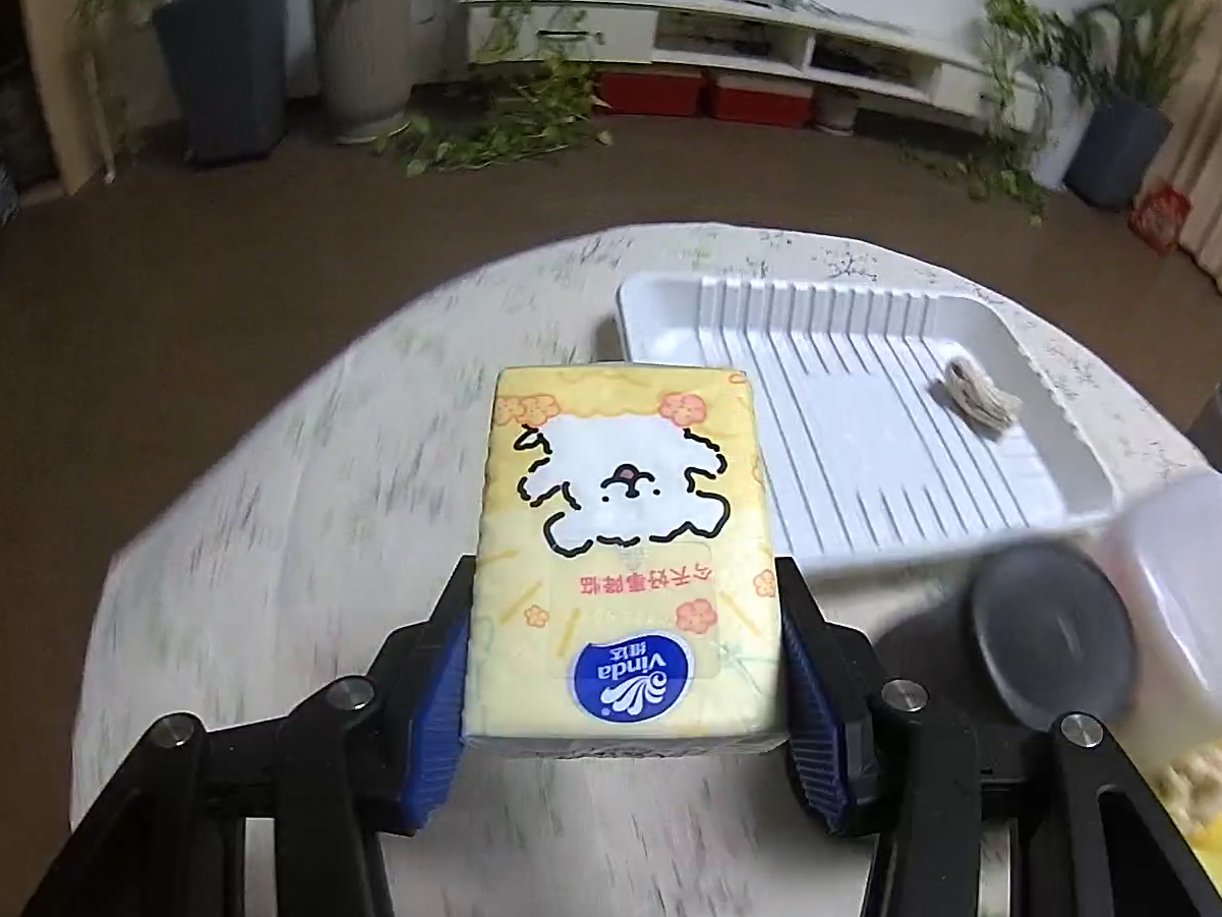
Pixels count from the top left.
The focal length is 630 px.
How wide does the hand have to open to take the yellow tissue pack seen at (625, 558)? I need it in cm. My estimate is 5 cm.
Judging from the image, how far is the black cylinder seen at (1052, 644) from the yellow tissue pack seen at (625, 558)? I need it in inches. Roughly 5 in in a straight line.
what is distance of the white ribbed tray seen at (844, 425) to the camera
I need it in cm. Roughly 33 cm.
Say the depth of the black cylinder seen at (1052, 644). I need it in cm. About 12 cm from the camera.
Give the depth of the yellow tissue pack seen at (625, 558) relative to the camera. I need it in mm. About 103 mm.
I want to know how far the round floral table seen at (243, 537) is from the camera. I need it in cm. Depth: 24 cm.
